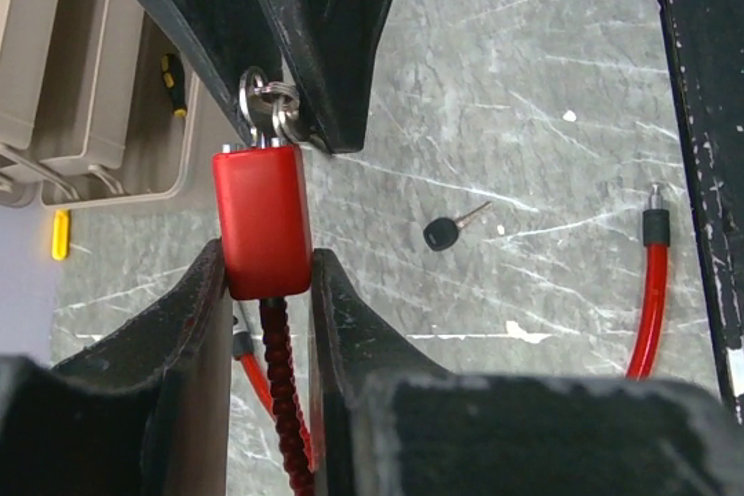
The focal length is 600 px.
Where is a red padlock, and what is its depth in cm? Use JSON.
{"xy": [262, 200], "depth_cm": 12.0}
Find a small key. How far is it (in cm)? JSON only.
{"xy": [440, 233], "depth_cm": 51.0}
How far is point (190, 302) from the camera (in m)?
0.10
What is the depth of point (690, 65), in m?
0.44
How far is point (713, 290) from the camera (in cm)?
40.4
